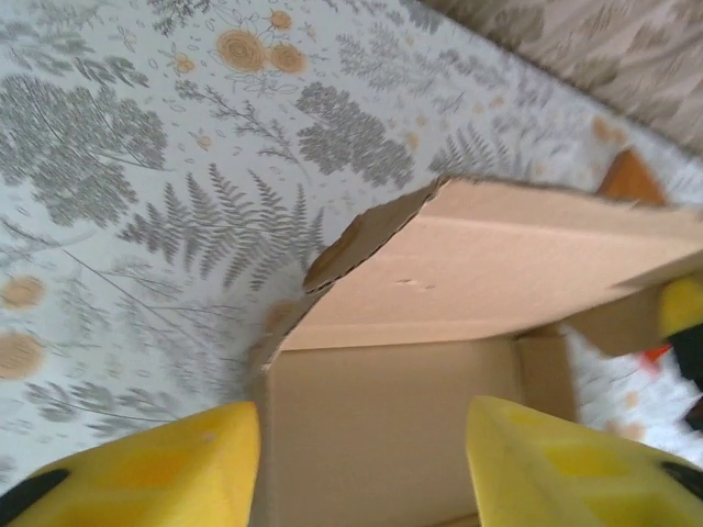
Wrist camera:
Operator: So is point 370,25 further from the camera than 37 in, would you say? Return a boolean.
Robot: false
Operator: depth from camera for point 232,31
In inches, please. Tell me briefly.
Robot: From the viewpoint of this photo, point 232,31 is 14.5 in away.
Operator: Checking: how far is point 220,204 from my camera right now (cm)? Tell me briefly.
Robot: Point 220,204 sits 33.4 cm from the camera.
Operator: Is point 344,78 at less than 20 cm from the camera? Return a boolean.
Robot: false
